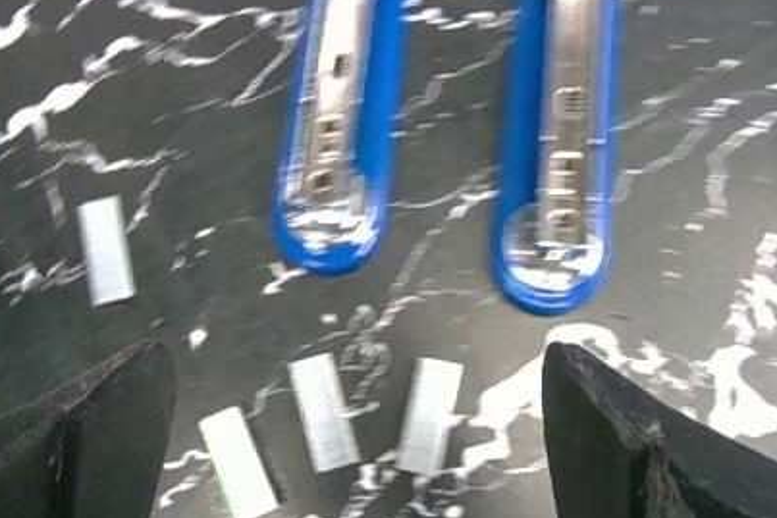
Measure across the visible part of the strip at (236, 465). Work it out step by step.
Physical size ≈ 3.4 cm
Endpoints: (216, 415), (257, 516)
Size in pixels = √((257 - 216)² + (516 - 415)²) = 109 px
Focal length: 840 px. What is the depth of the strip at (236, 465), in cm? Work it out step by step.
Depth = focal length × physical size / size in pixels = 840 × 3.4 / 109 = 26.2 cm
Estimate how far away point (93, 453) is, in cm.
11.0
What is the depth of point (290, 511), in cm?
26.0
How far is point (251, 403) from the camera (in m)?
0.266
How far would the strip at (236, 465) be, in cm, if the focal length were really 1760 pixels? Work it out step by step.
Depth = focal length × physical size / size in pixels = 1760 × 3.4 / 109 = 54.9 cm
